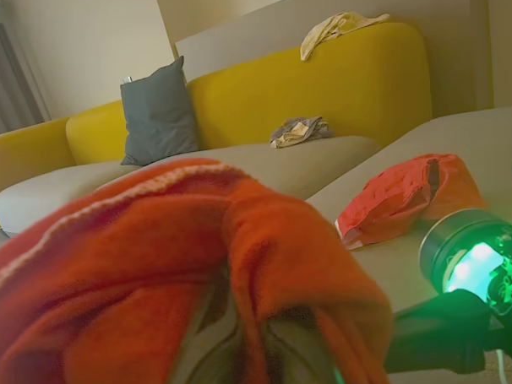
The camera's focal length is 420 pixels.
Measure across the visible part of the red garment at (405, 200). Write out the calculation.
Actual size ≈ 8.8 cm
Edges: (393, 165), (413, 223)
Apparent size = √((413 − 393)² + (223 − 165)²) = 61 px
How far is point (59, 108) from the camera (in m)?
3.103
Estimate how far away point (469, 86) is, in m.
1.339
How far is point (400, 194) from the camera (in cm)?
54.9
